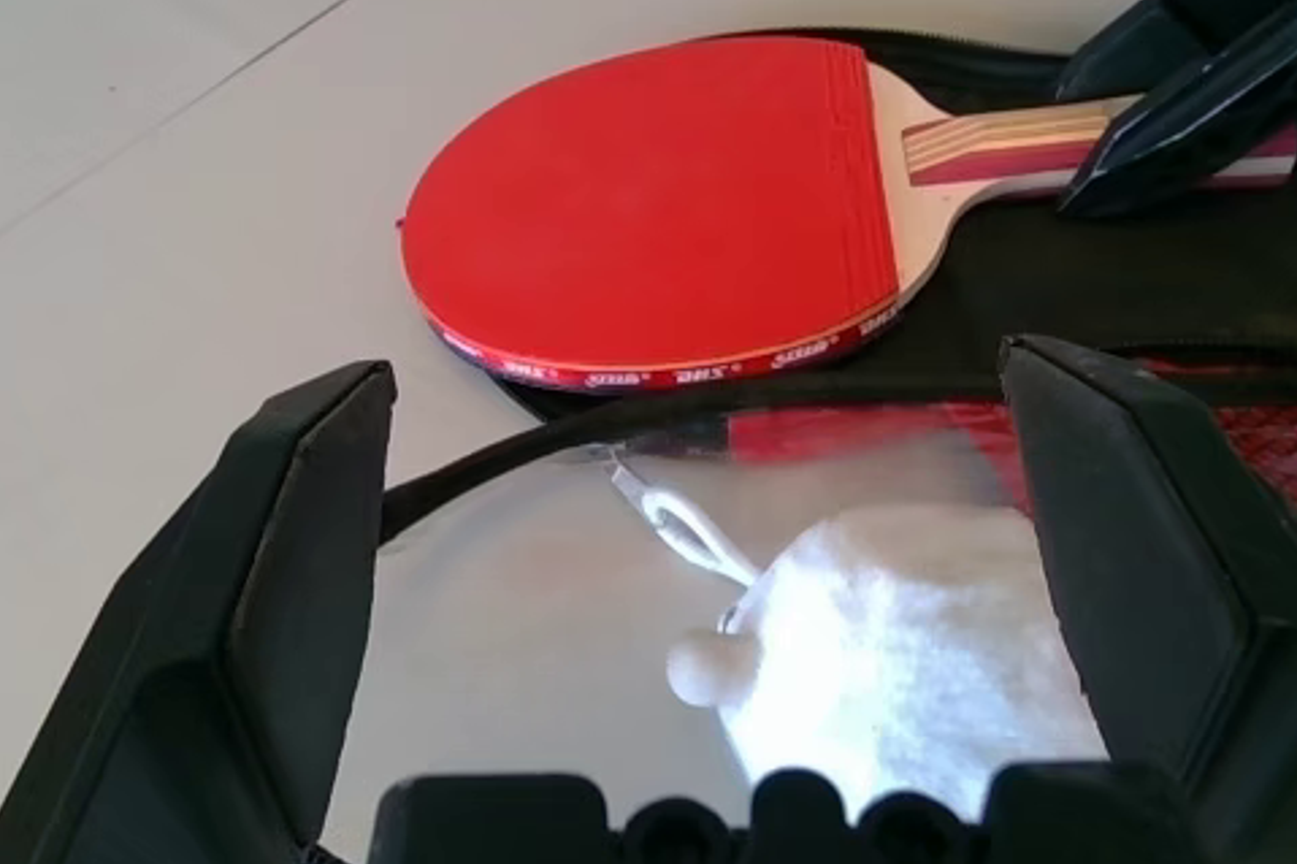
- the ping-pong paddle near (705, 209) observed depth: 31 cm.
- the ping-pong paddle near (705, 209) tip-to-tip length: 20 cm.
